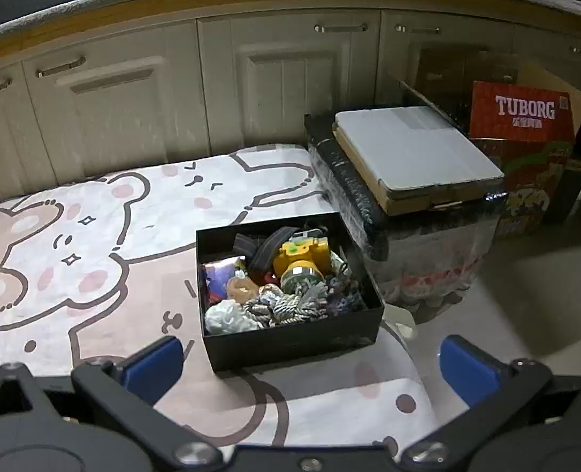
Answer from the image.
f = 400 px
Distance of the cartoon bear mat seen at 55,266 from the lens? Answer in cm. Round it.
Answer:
Around 56 centimeters.
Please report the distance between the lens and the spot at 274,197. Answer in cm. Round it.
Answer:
It's 68 centimeters away.
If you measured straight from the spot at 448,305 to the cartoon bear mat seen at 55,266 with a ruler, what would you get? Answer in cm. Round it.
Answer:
~68 centimeters
